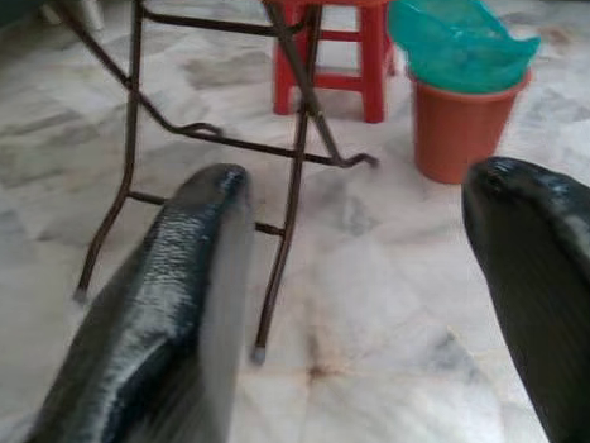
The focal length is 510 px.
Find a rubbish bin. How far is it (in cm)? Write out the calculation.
Position in the image: (470, 72)
Edges: (414, 135), (479, 2)
Size in pixels = √((479 - 414)² + (135 - 2)²) = 148 px
Actual size ≈ 30.6 cm
Distance = focal length × actual size / size in pixels = 510 × 30.6 / 148 = 105.4 cm
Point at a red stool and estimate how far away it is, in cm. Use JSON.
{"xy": [377, 65], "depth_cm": 128.8}
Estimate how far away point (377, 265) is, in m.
1.043
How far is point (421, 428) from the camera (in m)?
0.814
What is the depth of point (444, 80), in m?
1.018
